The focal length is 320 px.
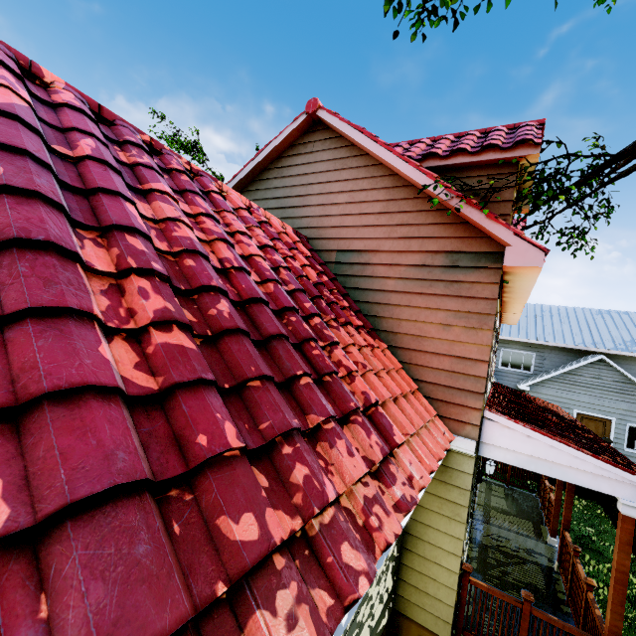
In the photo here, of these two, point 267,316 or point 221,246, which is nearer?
point 267,316

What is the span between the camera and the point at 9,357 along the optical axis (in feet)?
4.02

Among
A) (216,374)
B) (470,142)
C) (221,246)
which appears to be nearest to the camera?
(216,374)

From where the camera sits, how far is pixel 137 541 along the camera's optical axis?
107 cm

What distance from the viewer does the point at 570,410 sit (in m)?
17.6

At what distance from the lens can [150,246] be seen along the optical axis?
231 centimetres

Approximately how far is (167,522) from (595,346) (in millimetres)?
25217

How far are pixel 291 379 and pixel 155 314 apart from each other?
1165mm

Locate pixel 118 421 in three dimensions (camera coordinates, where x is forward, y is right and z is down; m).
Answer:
(1.30, -0.82, 0.43)

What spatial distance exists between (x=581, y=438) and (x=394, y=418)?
400 cm

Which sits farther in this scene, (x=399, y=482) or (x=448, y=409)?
(x=448, y=409)

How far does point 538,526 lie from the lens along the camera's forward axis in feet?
28.6

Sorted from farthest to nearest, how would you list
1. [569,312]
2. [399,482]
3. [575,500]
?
[569,312] → [575,500] → [399,482]

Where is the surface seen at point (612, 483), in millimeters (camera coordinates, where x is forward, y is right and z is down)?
(4172, 3866, 2171)

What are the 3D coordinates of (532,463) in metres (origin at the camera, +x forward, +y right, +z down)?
(4.61, 3.11, 2.11)

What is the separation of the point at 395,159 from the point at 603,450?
586 centimetres

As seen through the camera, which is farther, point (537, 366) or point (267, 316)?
point (537, 366)

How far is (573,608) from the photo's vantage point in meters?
5.59

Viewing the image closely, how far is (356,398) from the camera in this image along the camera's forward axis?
3365 millimetres

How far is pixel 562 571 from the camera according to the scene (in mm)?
6543

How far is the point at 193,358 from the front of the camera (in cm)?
184

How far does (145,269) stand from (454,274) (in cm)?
478

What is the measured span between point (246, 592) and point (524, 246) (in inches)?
205
